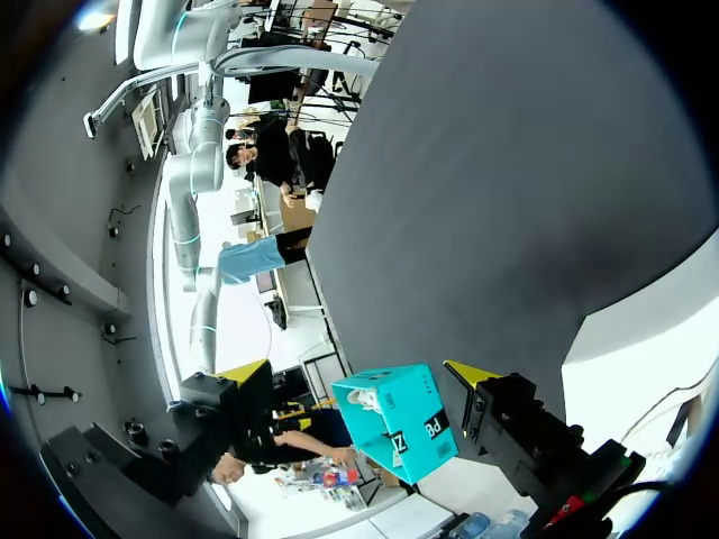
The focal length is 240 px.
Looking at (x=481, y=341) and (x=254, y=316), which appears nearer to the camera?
(x=481, y=341)

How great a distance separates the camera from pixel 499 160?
0.277m

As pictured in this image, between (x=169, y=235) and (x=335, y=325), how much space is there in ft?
12.102

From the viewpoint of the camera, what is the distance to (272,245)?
2.459 meters

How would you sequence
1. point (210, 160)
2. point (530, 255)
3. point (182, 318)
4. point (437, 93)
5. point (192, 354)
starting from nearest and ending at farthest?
1. point (530, 255)
2. point (437, 93)
3. point (210, 160)
4. point (192, 354)
5. point (182, 318)

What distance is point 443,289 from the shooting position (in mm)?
449

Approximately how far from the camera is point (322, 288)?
113.6 centimetres

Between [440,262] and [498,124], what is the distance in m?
0.278

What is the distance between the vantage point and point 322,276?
43.52 inches

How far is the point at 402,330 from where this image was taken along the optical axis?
602 millimetres

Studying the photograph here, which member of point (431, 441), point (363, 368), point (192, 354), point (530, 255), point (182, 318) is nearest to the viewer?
point (530, 255)

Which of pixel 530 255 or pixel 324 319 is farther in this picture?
pixel 324 319

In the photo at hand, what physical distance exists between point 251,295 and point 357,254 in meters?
2.847

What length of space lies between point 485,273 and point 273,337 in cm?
312.0

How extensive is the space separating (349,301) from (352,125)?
607 mm

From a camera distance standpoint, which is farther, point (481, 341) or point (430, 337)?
point (430, 337)

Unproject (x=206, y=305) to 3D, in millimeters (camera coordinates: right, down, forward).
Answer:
(-517, 106, 690)

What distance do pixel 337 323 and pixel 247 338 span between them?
2.406 meters

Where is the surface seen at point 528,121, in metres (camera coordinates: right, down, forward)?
(0.236, -0.212, 0.210)

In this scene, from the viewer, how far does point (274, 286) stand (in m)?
3.131

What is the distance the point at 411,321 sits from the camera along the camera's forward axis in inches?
22.09

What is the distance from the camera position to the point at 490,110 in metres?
0.256

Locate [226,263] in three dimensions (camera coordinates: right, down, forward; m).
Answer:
(-1.425, -0.128, 2.304)
